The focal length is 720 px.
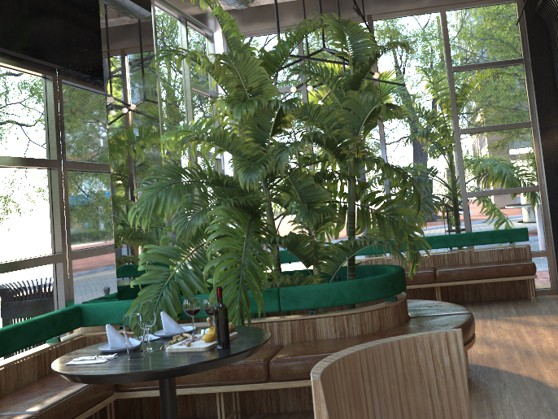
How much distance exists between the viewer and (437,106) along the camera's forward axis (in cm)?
914

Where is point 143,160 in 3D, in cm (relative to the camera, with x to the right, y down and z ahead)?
(-113, -42, 620)

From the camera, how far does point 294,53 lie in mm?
9561

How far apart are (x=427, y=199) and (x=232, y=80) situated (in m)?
4.08

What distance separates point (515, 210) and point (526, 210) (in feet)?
0.46

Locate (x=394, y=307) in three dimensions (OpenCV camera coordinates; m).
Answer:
(0.85, 0.71, 5.33)

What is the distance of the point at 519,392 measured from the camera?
497 centimetres

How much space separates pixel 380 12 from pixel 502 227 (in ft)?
10.4

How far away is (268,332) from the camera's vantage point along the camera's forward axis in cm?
401

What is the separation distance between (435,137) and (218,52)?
3.08m

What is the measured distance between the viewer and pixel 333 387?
141 cm

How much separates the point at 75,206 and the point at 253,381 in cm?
199

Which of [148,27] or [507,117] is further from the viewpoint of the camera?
[507,117]

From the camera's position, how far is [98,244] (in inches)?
221

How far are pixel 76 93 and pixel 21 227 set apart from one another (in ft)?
3.65

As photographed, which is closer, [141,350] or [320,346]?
[141,350]

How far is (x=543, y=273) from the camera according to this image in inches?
350

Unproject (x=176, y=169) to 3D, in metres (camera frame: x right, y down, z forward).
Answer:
(-0.81, -0.32, 5.83)

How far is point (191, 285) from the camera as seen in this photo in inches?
213

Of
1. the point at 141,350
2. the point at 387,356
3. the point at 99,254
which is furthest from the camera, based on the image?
the point at 99,254

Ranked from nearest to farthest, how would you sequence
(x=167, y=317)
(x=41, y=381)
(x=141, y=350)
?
(x=141, y=350) → (x=167, y=317) → (x=41, y=381)

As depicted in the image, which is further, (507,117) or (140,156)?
(507,117)

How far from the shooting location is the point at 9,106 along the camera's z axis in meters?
5.16
